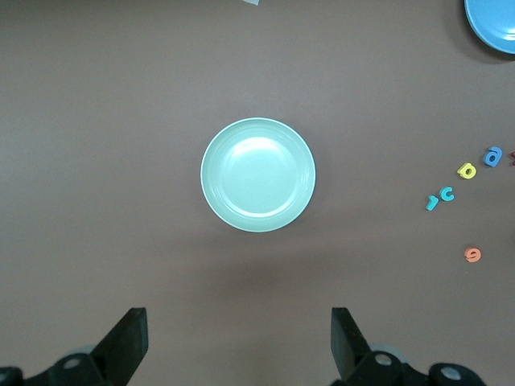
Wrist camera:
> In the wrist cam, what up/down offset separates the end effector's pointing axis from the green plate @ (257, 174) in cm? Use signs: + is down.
-6.6
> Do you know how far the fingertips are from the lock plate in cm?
Not visible
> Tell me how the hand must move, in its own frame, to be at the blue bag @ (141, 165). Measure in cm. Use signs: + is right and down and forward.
Blue bag not found
